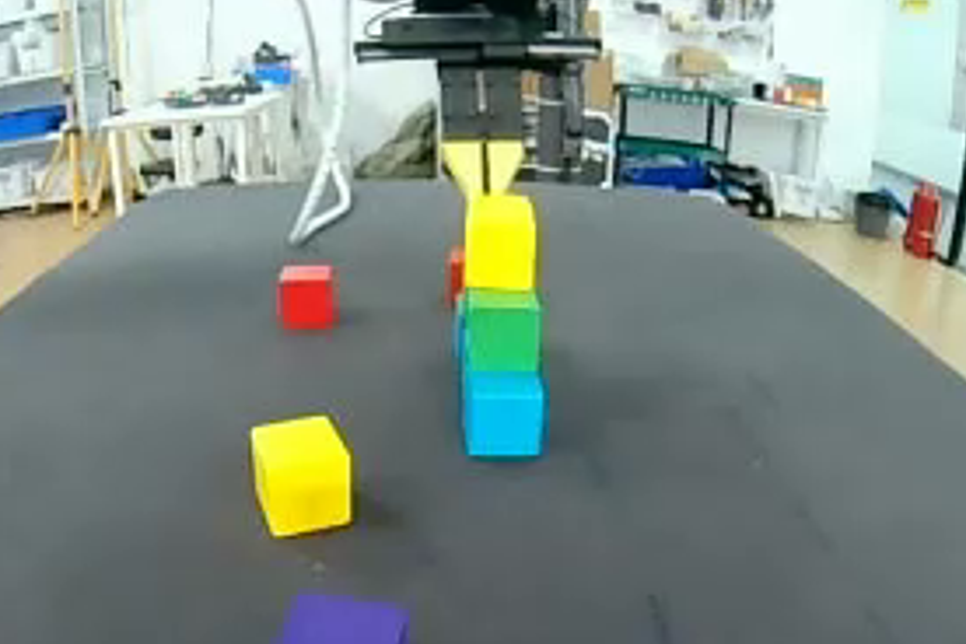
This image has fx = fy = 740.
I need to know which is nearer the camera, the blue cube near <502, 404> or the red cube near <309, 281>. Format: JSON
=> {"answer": "blue cube"}
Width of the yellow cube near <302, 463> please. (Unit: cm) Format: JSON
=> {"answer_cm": 3.2}
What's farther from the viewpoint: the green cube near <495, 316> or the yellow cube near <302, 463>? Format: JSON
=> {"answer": "green cube"}
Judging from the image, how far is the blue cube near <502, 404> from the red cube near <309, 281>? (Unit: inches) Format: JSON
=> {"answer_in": 6.9}
